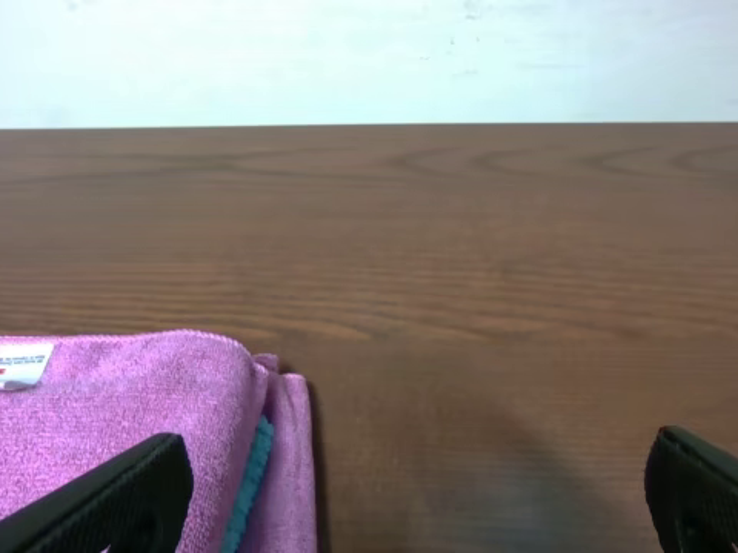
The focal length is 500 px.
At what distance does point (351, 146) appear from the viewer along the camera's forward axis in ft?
1.833

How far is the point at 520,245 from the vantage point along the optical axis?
395 mm

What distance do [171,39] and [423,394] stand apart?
0.515 meters

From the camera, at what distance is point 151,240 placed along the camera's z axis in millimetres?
438

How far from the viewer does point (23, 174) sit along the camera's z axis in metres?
0.554

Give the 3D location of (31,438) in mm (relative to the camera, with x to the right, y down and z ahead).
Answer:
(-117, 56, 182)

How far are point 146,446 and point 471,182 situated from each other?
16.97 inches

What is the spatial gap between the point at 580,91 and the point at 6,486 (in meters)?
0.603

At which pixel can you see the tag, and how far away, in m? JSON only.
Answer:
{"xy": [11, 366], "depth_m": 0.211}

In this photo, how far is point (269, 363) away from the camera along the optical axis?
0.282m

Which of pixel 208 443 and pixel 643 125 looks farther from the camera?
pixel 643 125

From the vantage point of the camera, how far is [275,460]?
9.06 inches

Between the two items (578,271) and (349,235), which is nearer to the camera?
(578,271)

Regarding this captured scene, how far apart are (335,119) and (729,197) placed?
16.86 inches

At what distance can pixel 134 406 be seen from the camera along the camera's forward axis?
19.3cm

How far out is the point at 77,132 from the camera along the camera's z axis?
640 mm

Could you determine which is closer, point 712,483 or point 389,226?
point 712,483

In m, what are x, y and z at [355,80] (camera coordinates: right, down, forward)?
(-0.014, -0.228, 0.583)
